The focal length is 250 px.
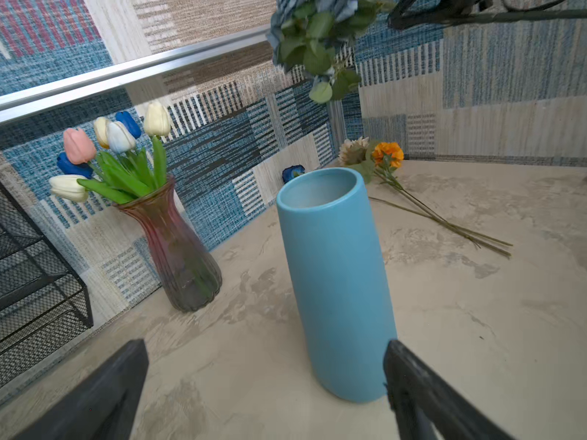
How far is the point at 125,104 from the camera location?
432mm

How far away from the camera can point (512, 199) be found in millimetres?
473

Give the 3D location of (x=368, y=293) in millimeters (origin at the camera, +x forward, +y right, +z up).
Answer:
(211, 59, -55)

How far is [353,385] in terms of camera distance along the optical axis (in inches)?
10.04

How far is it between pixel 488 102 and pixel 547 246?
0.349 meters

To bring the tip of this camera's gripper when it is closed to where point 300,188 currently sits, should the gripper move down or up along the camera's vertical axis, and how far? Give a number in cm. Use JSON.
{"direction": "up", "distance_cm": 7.6}

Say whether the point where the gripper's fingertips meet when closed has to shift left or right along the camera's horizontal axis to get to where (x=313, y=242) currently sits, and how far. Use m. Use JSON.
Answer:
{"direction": "right", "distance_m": 0.026}

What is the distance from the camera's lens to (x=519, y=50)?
51.4 cm

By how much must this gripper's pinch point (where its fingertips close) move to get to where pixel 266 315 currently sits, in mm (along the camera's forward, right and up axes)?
(295, -33, -92)

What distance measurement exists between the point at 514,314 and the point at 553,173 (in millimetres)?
335

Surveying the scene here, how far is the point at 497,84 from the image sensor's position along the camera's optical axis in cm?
55.9

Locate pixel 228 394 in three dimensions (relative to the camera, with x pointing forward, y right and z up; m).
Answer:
(0.304, -0.082, -0.202)

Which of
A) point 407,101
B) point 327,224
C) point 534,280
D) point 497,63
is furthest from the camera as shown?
point 407,101

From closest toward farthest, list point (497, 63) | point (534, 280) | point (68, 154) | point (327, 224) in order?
point (327, 224) → point (68, 154) → point (534, 280) → point (497, 63)

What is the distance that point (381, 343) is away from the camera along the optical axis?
0.786ft

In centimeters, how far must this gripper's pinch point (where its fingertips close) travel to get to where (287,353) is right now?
26.4

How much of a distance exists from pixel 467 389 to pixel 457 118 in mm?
573

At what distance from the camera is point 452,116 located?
640 millimetres

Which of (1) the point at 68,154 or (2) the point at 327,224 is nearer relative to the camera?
(2) the point at 327,224

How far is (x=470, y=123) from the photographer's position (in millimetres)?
625

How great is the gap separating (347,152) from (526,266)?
0.445m

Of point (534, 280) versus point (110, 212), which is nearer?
point (534, 280)

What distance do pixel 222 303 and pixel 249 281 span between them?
6.0 centimetres

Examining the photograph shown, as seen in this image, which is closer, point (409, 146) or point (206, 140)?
point (206, 140)

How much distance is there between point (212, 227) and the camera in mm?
614

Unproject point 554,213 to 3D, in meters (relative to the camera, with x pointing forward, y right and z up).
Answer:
(0.427, 0.388, 0.011)

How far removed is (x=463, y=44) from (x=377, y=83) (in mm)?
197
